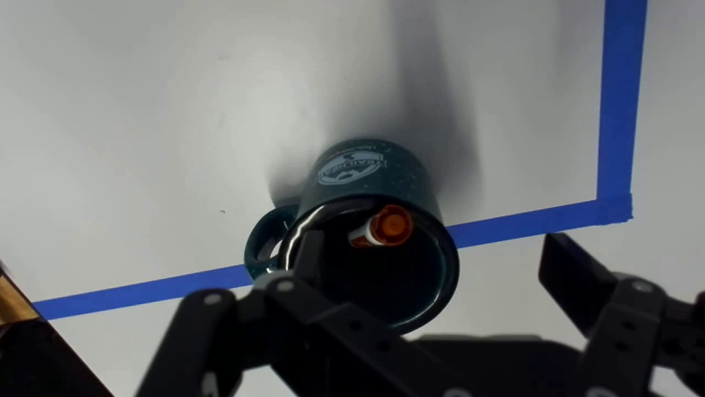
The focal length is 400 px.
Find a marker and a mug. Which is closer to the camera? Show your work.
Marker: pixel (385, 230), depth ≈ 18.4 cm
Mug: pixel (368, 182), depth ≈ 21.4 cm
Depths: 18.4 < 21.4
Answer: marker
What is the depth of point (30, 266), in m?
0.351
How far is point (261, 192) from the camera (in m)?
0.309
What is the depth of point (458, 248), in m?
0.327
